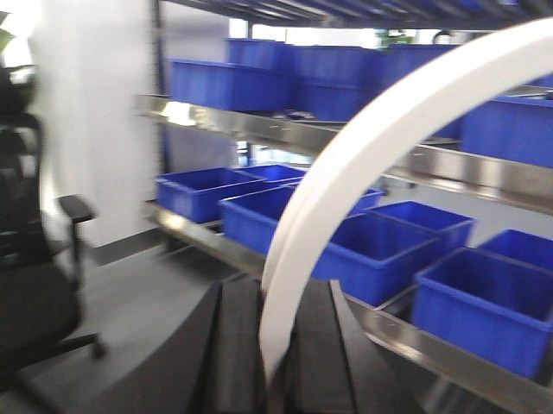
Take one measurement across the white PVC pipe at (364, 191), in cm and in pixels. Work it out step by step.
True span ≈ 7.1 cm
Edges: (264, 301), (514, 27)
Apparent span = √((514 - 264)² + (301 - 27)²) = 371 px
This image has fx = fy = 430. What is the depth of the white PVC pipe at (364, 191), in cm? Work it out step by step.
Distance from the camera = focal length · true span / apparent span = 430 · 7.1 / 371 = 8.2 cm
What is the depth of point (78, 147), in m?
1.99
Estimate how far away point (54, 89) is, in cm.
202.9
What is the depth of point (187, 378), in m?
0.07
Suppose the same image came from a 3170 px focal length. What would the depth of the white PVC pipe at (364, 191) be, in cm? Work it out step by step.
Distance from the camera = focal length · true span / apparent span = 3170 · 7.1 / 371 = 60.7 cm
